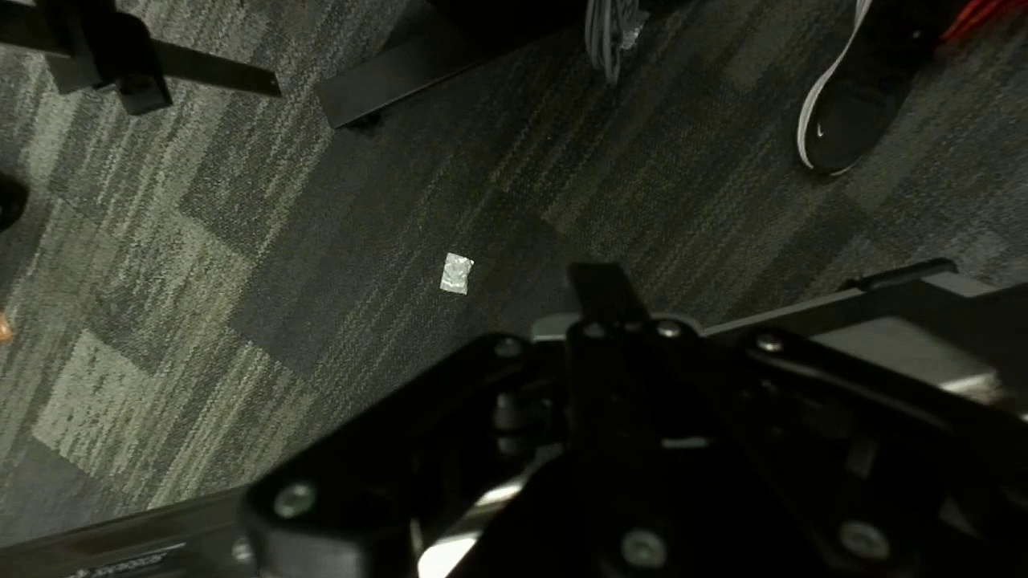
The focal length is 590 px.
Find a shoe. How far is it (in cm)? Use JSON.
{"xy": [862, 89], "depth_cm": 86.1}
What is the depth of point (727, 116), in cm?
91.1
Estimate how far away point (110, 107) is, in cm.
108.0
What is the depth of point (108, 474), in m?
1.202
